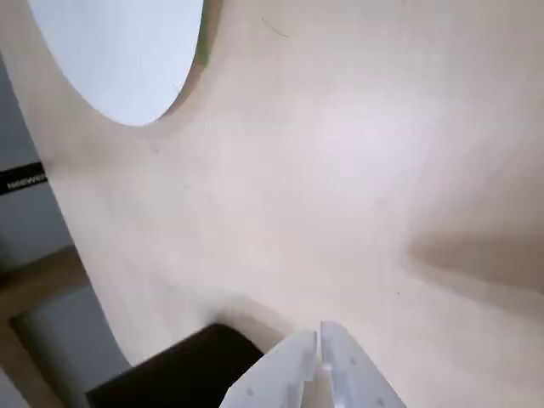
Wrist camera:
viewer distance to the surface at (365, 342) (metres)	0.095
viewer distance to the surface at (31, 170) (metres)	0.233
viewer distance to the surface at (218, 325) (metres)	0.157
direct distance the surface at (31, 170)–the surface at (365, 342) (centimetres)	26.3
